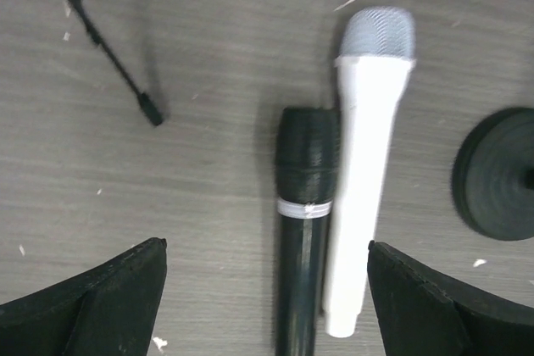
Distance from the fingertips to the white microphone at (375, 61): 0.144 m.
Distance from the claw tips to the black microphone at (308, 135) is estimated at 0.108 m.
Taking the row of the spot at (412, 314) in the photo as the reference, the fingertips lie above it.
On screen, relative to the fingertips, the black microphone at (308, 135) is higher.
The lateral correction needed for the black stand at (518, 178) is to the right.
